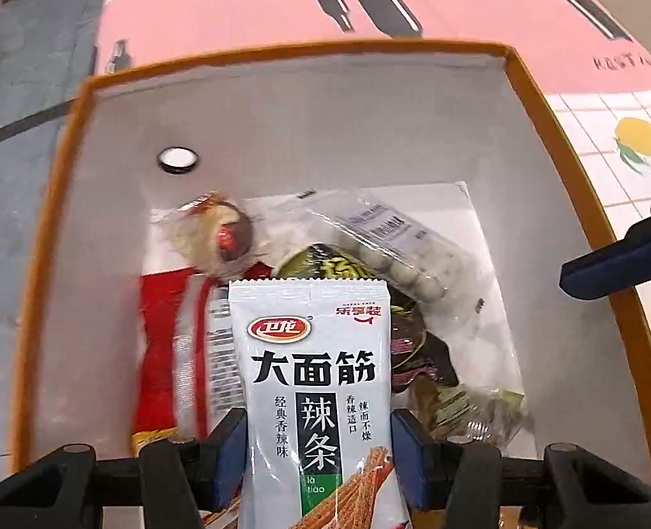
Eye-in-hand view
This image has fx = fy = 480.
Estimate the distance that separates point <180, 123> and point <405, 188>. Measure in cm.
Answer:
Best guess: 14.6 centimetres.
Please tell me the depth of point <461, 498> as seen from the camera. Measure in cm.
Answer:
Estimated at 7.1 centimetres.
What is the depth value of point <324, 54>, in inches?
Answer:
I'd estimate 8.3 inches.
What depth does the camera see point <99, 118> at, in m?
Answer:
Somewhere near 0.209 metres.
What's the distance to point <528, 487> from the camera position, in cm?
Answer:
Estimated at 8.5 centimetres.
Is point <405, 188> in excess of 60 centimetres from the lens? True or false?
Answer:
false
